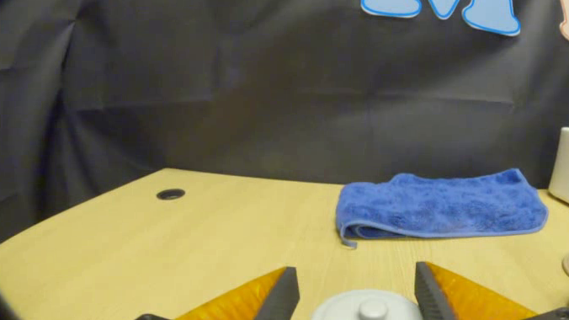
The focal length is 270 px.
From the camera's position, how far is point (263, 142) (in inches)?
21.44

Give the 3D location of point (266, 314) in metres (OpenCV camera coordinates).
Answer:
(-0.012, 0.072, 0.097)

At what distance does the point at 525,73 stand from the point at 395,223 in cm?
44.6

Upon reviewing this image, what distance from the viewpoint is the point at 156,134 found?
610 mm

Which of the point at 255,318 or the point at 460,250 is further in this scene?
the point at 460,250

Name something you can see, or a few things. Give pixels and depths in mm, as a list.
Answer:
- plush folded towel (439, 205): 337 mm

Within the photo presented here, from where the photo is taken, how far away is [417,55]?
1.363 ft

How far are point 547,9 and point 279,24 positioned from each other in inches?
23.90

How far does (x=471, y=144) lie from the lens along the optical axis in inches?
17.08

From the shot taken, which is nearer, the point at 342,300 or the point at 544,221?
the point at 342,300

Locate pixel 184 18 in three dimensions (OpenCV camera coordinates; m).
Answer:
(-0.250, -0.346, 0.502)

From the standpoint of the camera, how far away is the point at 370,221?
321 mm

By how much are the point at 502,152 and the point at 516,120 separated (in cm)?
8.4

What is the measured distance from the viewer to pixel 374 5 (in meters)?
0.407

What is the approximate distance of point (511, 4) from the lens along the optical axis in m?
0.318

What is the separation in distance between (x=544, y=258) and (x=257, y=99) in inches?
21.89

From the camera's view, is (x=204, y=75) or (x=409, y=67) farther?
(x=204, y=75)

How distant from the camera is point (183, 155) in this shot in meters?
0.610
